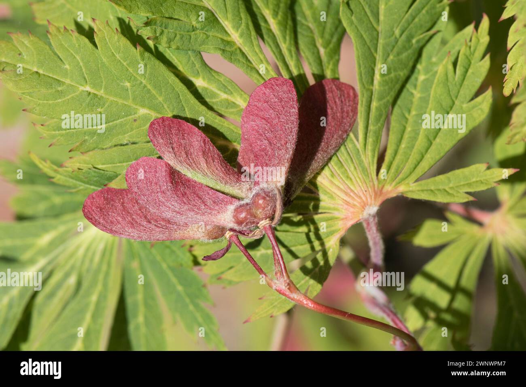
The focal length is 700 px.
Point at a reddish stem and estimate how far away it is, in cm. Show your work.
Position in the image: (310, 303)
Edge pixels: (230, 237), (420, 349)
Size in the image = √((420 - 230)² + (349 - 237)²) = 221 px
True size ≈ 3.4 cm
Distance from the camera = focal length · true size / size in the image = 700 · 3.4 / 221 = 10.8 cm
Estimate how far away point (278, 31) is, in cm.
12.2
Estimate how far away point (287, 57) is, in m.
0.12
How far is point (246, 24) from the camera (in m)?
0.12
